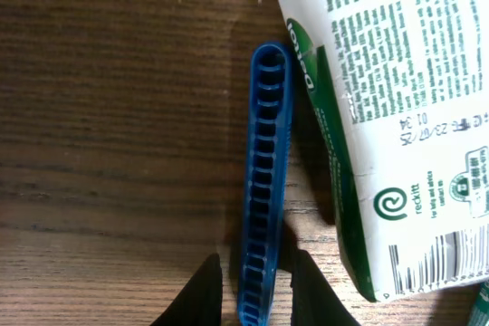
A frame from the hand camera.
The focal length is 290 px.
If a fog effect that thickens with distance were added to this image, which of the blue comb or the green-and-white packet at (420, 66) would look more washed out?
the blue comb
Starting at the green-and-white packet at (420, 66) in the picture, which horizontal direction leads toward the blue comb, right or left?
left
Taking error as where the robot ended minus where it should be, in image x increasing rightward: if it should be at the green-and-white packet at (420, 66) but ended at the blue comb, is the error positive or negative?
negative
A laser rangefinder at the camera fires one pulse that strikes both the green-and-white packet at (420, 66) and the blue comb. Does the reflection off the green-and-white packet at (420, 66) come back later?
no
